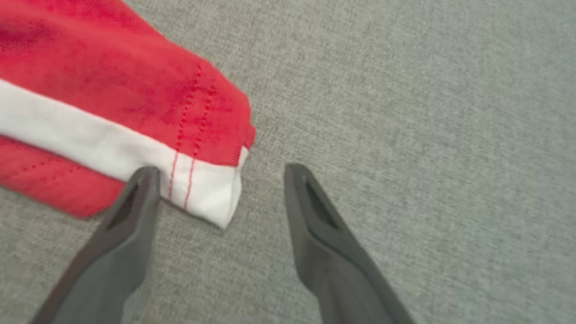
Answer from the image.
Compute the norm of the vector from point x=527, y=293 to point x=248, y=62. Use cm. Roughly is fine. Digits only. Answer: 11
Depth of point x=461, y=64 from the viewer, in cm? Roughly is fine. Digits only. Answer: 17
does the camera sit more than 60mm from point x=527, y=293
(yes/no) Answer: yes
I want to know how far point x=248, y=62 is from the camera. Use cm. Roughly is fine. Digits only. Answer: 13
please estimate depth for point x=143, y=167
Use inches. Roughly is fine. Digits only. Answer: 4
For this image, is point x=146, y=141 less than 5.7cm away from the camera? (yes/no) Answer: no
